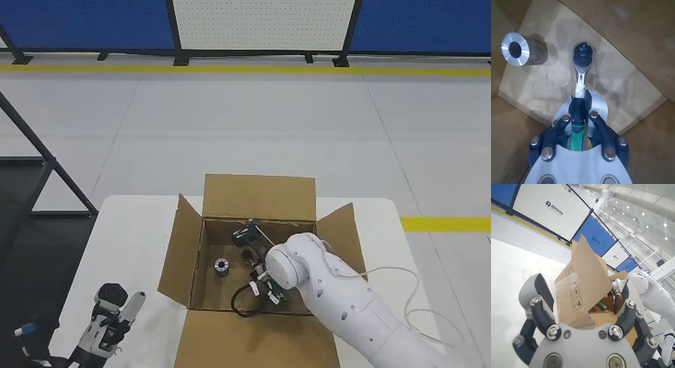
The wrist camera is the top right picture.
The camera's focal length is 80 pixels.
| 3D dist the spot at (x=531, y=151) to the spot at (x=498, y=18) | 7.2 in |
| measured depth of the spot at (x=534, y=159) | 2.6 in |
| depth to the spot at (x=546, y=122) | 8.1 in |
| more distant: the spot at (x=498, y=18) or the spot at (x=531, y=151) | the spot at (x=498, y=18) |
| sensor-to-spot at (x=611, y=156) distance | 2.6 in |
| camera-to-spot at (x=644, y=95) distance | 6.8 in |
